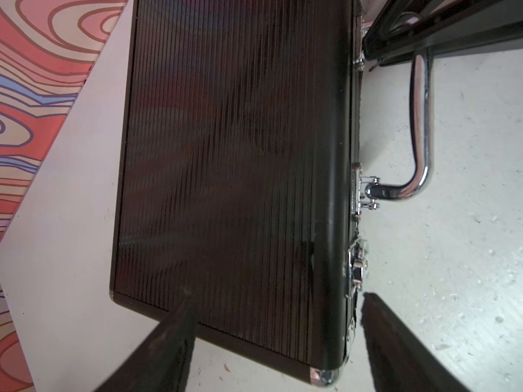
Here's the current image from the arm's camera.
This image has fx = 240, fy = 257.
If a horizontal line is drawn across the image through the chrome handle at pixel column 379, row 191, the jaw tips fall below it.
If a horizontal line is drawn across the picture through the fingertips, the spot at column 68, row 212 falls above it.
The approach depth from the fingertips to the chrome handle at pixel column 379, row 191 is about 6.5cm.
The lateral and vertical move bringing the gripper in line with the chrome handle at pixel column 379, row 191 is 6.5cm to the right and 1.4cm up.
